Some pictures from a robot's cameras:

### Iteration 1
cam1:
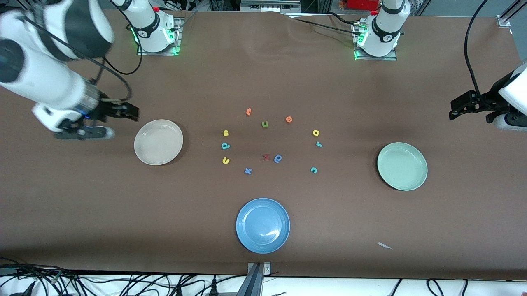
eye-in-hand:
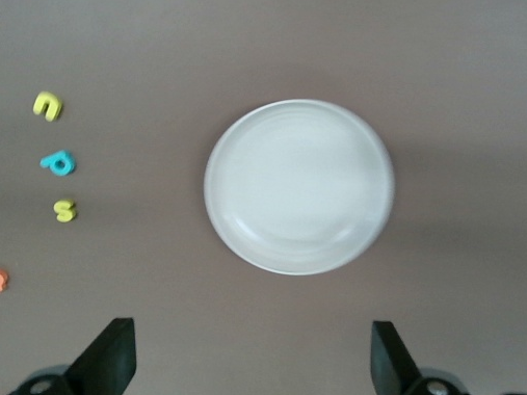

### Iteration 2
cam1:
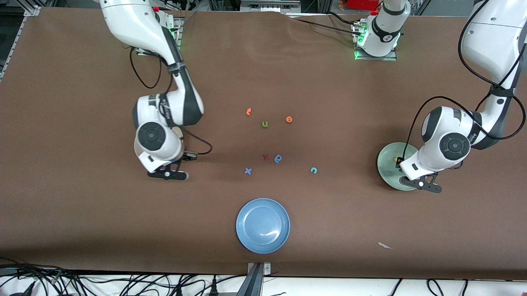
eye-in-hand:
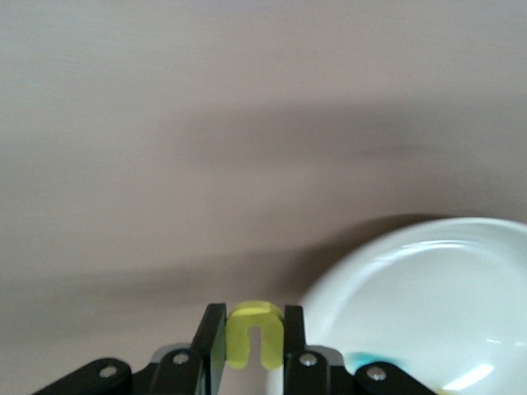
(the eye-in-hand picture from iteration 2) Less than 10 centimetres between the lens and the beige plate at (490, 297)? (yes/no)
no

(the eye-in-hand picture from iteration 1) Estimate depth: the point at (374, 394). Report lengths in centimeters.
It's about 54.7 centimetres away.

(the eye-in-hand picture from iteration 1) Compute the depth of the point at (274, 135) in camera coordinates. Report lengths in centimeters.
The point at (274, 135) sits about 43.1 centimetres away.

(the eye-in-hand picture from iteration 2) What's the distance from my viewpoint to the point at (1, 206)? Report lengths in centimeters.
It's about 21.5 centimetres away.

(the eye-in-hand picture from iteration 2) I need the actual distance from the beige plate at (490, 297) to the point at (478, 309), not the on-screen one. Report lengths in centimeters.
Around 1.0 centimetres.

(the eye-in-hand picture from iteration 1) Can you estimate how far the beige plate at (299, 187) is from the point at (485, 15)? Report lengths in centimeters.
My estimate is 25.9 centimetres.

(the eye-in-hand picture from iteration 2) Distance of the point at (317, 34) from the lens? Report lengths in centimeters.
It's about 20.0 centimetres away.

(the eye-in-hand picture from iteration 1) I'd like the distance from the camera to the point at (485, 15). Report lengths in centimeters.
About 38.6 centimetres from the camera.

